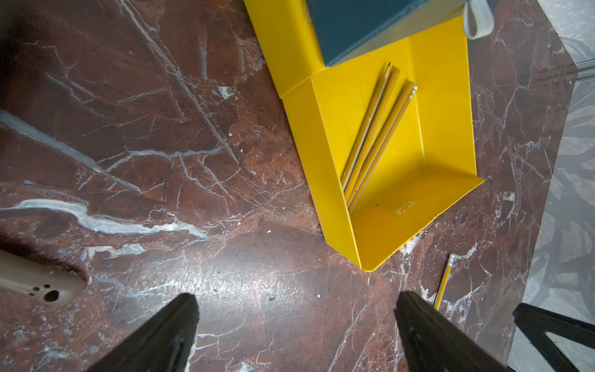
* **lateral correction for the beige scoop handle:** 157 millimetres to the left
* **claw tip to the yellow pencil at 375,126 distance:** 205 millimetres
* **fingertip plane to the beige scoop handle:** 31 millimetres
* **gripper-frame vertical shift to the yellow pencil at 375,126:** 36 millimetres up
